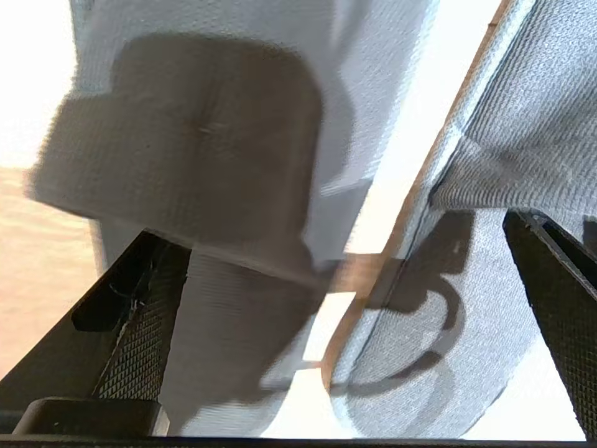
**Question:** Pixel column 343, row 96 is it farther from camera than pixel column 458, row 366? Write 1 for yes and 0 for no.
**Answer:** 0

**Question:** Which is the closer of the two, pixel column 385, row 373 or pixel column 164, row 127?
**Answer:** pixel column 164, row 127

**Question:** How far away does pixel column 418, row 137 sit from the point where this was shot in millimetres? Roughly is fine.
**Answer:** ~133 mm

